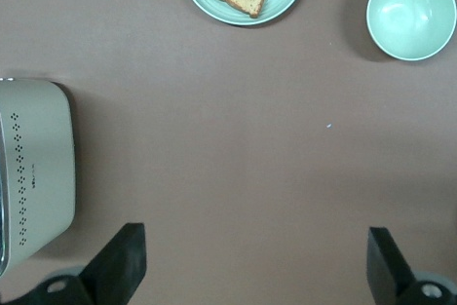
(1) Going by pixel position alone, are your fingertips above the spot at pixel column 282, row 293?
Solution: Yes.
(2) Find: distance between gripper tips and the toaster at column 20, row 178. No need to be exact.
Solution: Something like 44 centimeters.
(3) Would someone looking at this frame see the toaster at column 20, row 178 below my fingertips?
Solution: No.
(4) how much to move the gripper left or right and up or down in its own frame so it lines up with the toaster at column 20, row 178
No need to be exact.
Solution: Move 31 centimeters left and 6 centimeters down.
